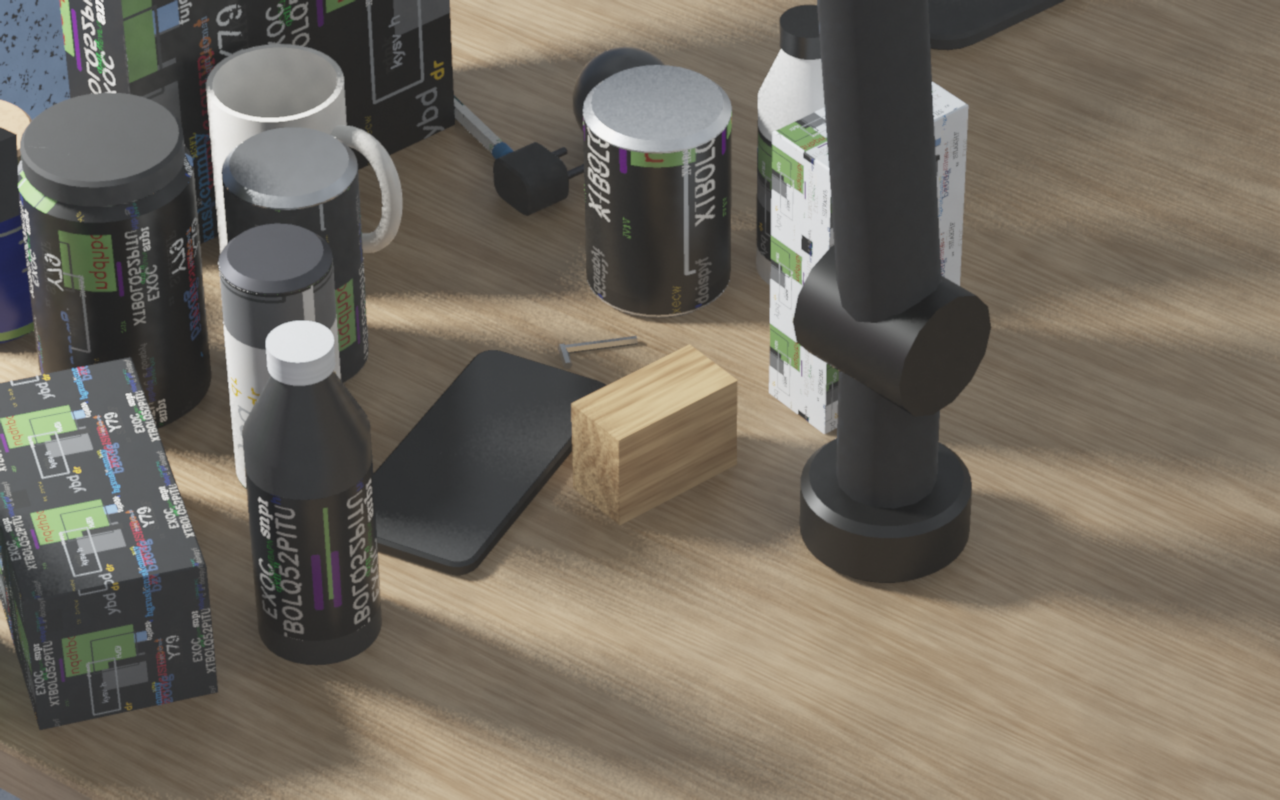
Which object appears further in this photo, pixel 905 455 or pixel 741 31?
pixel 741 31

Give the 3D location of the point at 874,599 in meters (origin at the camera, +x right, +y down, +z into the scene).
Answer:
(0.110, 0.093, 2.026)

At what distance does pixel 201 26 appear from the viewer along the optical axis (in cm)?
217.3

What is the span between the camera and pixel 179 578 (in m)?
1.930

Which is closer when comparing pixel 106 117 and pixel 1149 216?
pixel 106 117

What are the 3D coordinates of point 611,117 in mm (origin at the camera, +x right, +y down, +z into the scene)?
(-14, -140, 2144)

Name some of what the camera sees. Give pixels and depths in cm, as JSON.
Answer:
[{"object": "box", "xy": [97, 550], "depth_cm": 193.9}, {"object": "jar", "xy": [116, 245], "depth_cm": 204.8}]

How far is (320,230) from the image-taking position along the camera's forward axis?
6.844ft

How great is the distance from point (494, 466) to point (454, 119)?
301mm

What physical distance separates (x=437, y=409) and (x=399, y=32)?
0.801 ft

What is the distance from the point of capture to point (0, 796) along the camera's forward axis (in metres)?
2.931

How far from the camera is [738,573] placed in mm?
2042

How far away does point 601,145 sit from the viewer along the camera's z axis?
2.141 m

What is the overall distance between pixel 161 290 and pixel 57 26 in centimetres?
67.6

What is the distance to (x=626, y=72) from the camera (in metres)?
2.175

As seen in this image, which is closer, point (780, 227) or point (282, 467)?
point (282, 467)

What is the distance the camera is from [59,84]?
273.6 cm

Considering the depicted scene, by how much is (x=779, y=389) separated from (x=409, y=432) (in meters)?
0.184
